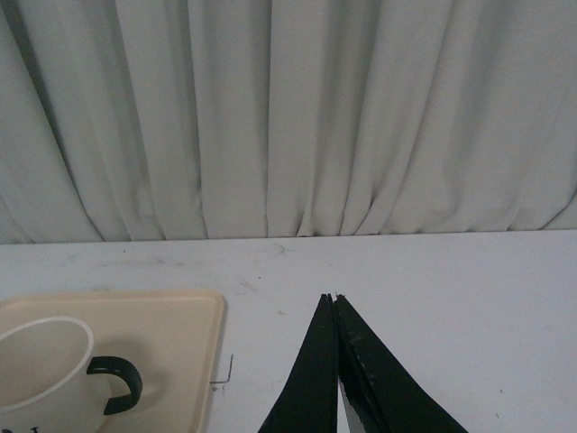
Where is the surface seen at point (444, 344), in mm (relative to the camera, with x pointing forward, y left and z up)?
(418, -182, -145)

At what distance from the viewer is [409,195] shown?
55.5 centimetres

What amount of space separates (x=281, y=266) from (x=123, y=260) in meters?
0.253

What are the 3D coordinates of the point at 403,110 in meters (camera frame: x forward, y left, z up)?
(0.464, -0.149, 0.143)

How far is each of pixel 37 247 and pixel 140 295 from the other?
257mm

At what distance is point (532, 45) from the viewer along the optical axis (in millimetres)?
429

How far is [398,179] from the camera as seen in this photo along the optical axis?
0.524 m

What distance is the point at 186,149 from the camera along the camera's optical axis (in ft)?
1.639

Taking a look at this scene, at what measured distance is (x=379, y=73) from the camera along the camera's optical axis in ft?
1.423

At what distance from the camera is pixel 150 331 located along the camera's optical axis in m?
0.438

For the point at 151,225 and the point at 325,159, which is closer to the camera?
the point at 325,159

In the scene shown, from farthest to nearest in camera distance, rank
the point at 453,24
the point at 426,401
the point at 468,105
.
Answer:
the point at 468,105 → the point at 453,24 → the point at 426,401

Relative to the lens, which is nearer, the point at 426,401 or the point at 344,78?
the point at 426,401

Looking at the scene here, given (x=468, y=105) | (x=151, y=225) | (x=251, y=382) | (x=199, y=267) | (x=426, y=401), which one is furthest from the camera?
(x=151, y=225)

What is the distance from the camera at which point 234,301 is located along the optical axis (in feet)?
1.589

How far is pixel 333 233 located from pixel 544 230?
373 millimetres

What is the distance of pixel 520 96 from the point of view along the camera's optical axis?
46.4 centimetres

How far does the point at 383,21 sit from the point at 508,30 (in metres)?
0.156

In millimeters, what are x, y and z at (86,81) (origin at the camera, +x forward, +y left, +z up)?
(436, 249, 171)

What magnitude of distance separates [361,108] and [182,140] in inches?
9.64

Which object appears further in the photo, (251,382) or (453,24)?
(453,24)

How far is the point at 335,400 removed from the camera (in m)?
0.063

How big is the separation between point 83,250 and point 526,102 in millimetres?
699
